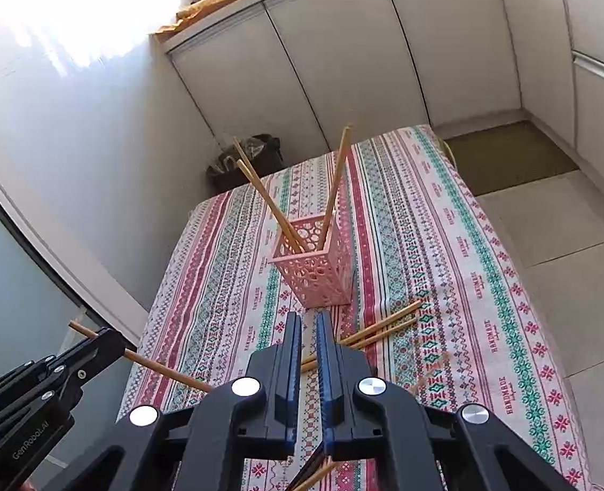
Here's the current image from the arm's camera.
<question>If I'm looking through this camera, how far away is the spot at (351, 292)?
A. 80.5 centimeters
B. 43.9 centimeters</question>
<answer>B. 43.9 centimeters</answer>
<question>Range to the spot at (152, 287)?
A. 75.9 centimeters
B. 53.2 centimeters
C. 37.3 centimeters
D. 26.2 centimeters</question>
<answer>A. 75.9 centimeters</answer>
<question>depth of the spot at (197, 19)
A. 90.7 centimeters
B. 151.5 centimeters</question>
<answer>A. 90.7 centimeters</answer>
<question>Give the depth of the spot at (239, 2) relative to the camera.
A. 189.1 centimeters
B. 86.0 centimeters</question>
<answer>B. 86.0 centimeters</answer>
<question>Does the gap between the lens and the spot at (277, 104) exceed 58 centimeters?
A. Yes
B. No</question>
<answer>A. Yes</answer>
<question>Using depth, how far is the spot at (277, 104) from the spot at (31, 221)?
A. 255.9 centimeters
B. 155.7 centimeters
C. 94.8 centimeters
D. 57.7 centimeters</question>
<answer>C. 94.8 centimeters</answer>
